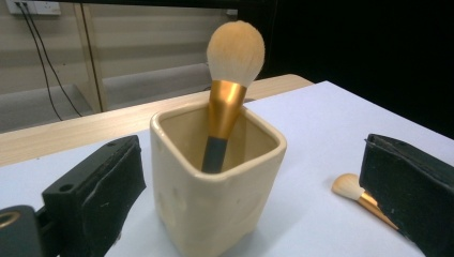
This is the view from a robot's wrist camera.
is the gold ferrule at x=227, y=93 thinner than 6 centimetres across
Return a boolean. True
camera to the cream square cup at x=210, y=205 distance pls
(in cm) 14.1 centimetres
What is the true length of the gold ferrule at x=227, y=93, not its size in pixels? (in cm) 4.4 centimetres
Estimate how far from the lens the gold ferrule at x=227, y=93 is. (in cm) 18.3 centimetres
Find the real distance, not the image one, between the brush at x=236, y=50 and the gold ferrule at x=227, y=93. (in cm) 3.3 centimetres
